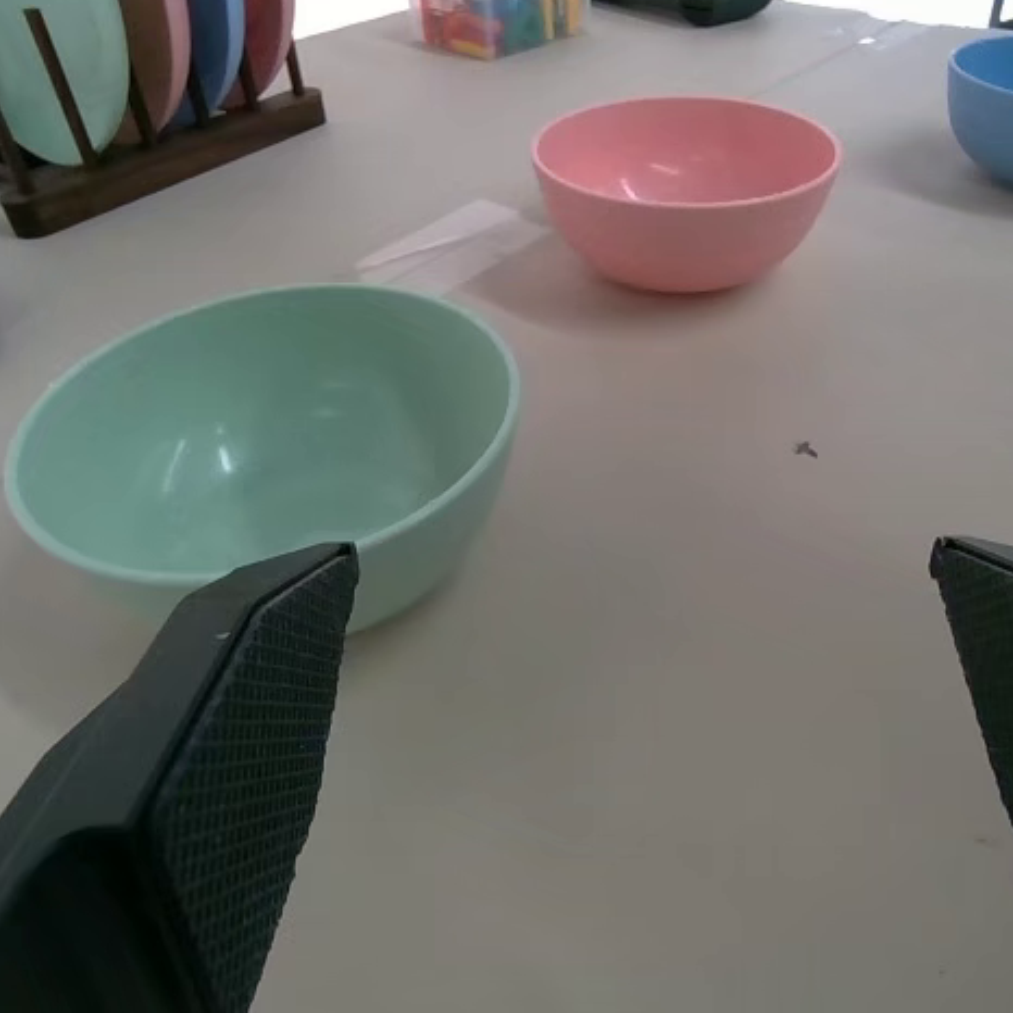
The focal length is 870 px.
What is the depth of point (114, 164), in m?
0.48
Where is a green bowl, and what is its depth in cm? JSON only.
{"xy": [259, 446], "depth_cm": 28.4}
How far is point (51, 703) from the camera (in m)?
0.23
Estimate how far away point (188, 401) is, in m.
0.28
